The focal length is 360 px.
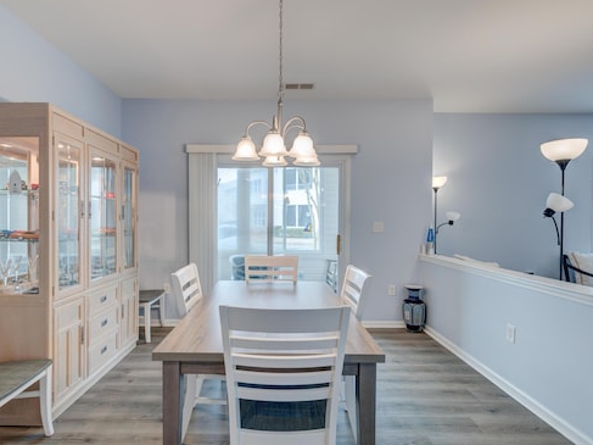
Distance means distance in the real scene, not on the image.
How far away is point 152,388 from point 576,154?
388 centimetres

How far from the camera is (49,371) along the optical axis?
2.02 meters

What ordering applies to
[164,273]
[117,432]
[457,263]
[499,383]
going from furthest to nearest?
1. [164,273]
2. [457,263]
3. [499,383]
4. [117,432]

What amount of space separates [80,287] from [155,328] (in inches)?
65.9

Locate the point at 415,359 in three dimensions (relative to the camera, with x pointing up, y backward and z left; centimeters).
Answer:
(-123, -333, -107)

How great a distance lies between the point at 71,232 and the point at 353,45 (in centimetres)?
252

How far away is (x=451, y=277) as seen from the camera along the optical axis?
11.9 feet

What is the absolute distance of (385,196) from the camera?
4266mm

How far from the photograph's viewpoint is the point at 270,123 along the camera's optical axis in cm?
415

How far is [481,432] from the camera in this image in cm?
222

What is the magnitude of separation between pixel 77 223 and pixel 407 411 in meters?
2.60

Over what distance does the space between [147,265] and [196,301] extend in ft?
7.02

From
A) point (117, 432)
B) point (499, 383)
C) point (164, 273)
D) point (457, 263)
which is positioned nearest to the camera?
point (117, 432)

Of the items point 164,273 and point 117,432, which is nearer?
point 117,432

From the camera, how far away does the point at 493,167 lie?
191 inches

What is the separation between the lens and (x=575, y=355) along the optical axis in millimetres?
2160

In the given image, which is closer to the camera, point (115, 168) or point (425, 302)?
point (115, 168)

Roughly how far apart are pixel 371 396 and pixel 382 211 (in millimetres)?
3018

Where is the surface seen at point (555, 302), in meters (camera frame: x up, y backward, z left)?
(-0.49, -2.32, -1.59)

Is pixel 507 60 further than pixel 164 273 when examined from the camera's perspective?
No

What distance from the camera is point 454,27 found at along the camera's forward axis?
2640 millimetres

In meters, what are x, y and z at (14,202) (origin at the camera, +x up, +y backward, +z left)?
(0.12, -2.16, 1.75)

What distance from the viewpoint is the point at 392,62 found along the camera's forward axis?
3.22 metres
